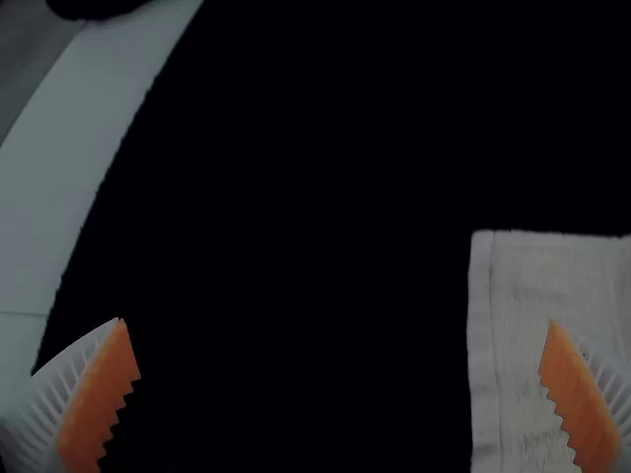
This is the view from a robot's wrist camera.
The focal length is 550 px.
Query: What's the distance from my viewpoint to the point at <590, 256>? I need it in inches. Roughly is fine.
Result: ~11 in
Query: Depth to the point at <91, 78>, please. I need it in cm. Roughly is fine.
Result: ~51 cm
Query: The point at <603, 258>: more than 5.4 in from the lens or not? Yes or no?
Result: yes
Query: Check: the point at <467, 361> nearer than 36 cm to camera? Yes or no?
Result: yes
